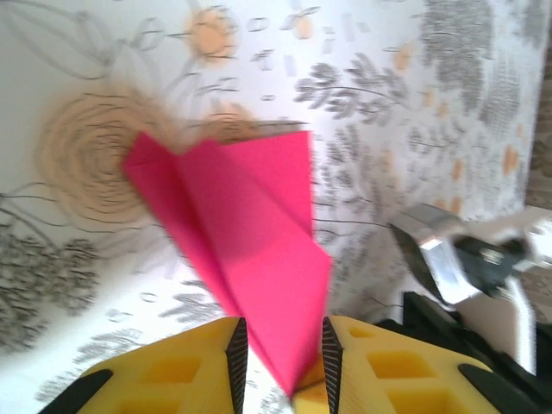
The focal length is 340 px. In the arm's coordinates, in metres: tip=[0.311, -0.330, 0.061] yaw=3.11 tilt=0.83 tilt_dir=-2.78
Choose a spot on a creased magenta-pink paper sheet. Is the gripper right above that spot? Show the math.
Creased magenta-pink paper sheet: at (233, 203)
Where the gripper would land: (196, 285)
Gap right in the picture ≈ 0.015 m
Gap up in the picture ≈ 0.029 m
Picture right, in the arm's axes = (cos(yaw), sin(yaw)) = (cos(3.11), sin(3.11)) = (-1.000, 0.032)
Picture up, in the arm's axes = (-sin(yaw), cos(yaw)) = (-0.032, -1.000)
Move = gap right * picture right + gap up * picture up = 0.015 * (-1.000, 0.032) + 0.029 * (-0.032, -1.000) = (-0.016, -0.029) m
Target = tip + move = (0.311, -0.330) + (-0.016, -0.029) = (0.295, -0.359) m
Length of the move = sqrt((-0.016)^2 + (-0.029)^2) = 0.033 m
Lined up (within 0.02 m)? 0.033 >= 0.02, so no
